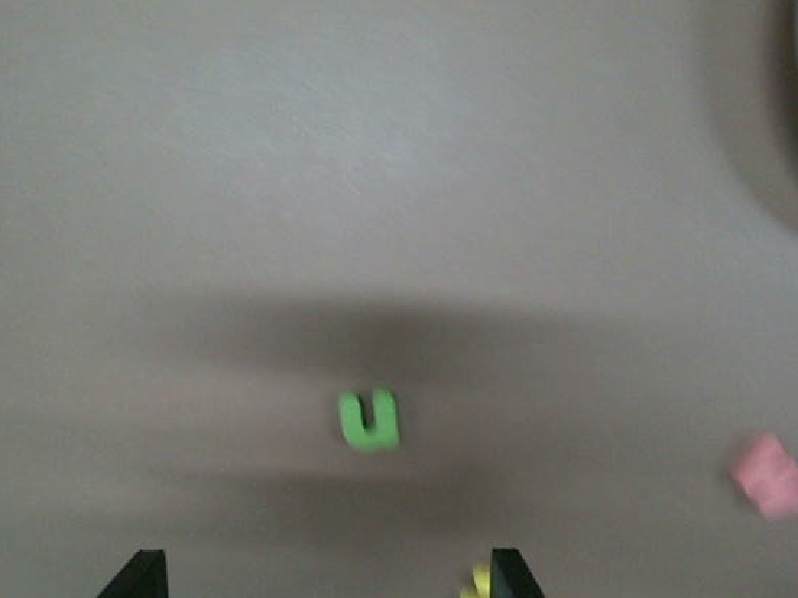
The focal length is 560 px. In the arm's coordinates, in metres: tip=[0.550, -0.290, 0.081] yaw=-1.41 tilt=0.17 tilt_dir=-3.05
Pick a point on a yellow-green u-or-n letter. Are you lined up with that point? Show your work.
Yellow-green u-or-n letter: at (367, 434)
Spot straight below the gripper: (342, 441)
Error right in the picture ≈ 0.012 m
Error up in the picture ≈ 0.003 m
Picture right, in the arm's axes = (cos(yaw), sin(yaw)) = (cos(-1.41), sin(-1.41)) = (0.160, -0.987)
Picture up, in the arm's axes = (-sin(yaw), cos(yaw)) = (0.987, 0.160)
Move = error right × picture right + error up × picture up = 0.012 × (0.160, -0.987) + 0.003 × (0.987, 0.160) = (0.005, -0.011) m
Target = tip + move = (0.550, -0.290) + (0.005, -0.011) = (0.555, -0.301) m
Distance to move = √(0.005² + (-0.011)²) = 0.012 m
Lined up (within 0.02 m)? 0.012 < 0.02, so yes
